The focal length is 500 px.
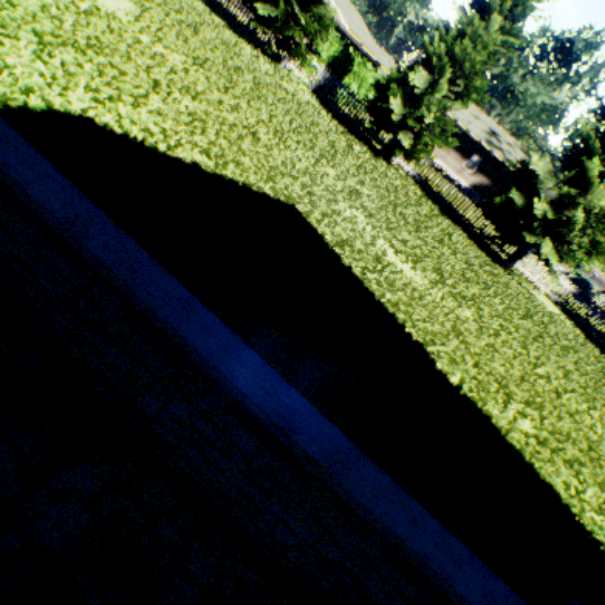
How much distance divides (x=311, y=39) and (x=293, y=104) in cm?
771

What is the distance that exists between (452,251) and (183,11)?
11974mm

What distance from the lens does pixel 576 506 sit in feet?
22.0

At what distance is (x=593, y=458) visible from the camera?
8722 mm

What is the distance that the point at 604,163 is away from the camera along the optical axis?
1843cm

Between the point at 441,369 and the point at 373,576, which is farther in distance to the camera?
the point at 441,369

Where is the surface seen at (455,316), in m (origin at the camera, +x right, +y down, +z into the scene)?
(3.10, 0.25, 9.92)

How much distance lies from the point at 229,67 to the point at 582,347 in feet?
52.5

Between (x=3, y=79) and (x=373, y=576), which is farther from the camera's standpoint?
(x=3, y=79)

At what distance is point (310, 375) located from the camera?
15.7 ft

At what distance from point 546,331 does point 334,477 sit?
15.4 m

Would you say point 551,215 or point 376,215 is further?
point 551,215

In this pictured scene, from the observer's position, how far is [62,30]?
24.1ft

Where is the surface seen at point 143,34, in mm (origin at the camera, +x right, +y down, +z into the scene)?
(-3374, -5710, 10297)

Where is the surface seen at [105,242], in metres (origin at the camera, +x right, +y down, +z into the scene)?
(-1.08, -0.34, 2.74)

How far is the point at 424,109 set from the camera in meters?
19.8

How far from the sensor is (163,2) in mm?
14686

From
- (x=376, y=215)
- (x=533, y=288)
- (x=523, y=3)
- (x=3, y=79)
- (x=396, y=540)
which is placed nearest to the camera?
(x=396, y=540)

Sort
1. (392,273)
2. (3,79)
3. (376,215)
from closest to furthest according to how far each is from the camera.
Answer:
(3,79), (392,273), (376,215)

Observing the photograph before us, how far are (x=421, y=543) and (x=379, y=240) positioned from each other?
333 inches

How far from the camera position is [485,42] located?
1862cm

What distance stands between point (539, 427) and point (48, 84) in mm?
8483

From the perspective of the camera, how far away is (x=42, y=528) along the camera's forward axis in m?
2.33
